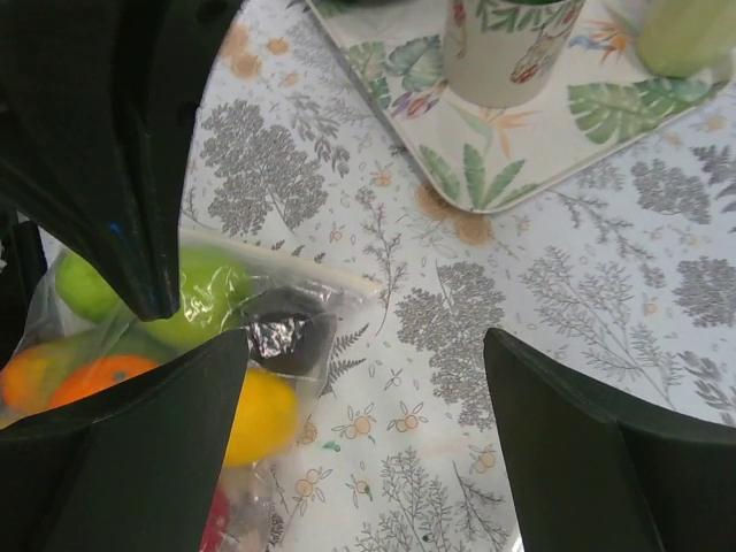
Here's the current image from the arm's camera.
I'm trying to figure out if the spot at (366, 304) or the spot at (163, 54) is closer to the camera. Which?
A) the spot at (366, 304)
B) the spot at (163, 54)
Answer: B) the spot at (163, 54)
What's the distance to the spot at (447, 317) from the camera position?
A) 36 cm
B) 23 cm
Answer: A) 36 cm
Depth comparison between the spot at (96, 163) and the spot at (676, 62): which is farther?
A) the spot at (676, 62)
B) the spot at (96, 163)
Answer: A) the spot at (676, 62)
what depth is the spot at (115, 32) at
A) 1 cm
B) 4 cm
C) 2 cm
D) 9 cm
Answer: D) 9 cm
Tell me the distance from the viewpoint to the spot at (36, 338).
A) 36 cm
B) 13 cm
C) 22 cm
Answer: A) 36 cm
